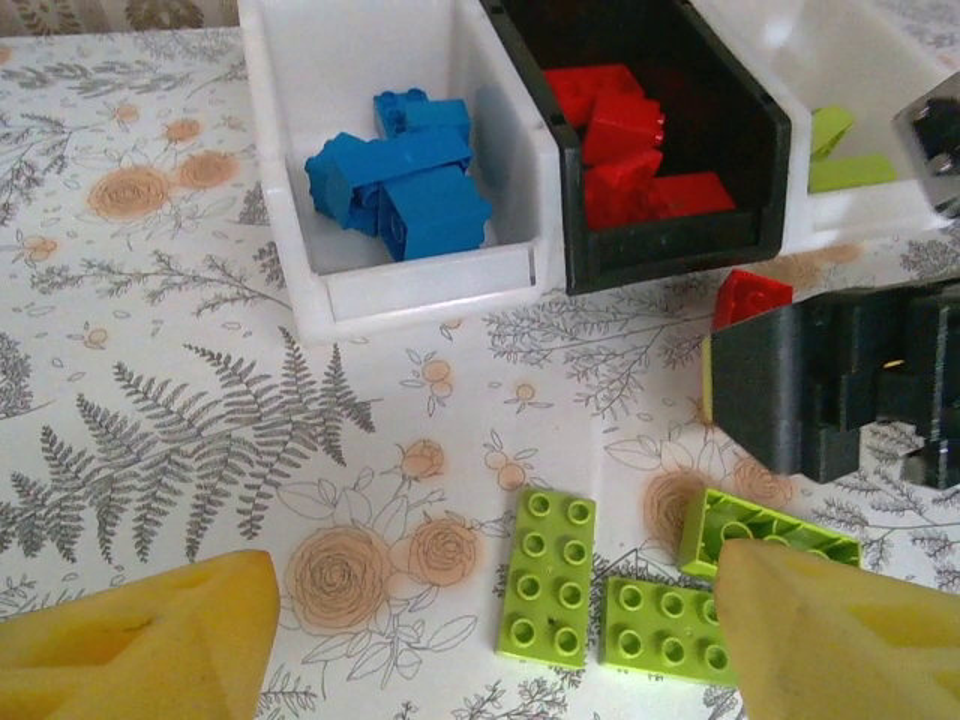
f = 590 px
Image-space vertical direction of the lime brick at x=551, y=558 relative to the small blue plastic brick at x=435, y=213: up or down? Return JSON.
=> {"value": "down"}
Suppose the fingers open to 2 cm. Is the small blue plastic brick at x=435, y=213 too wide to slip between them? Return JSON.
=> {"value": true}
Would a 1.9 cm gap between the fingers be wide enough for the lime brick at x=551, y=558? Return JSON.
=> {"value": false}
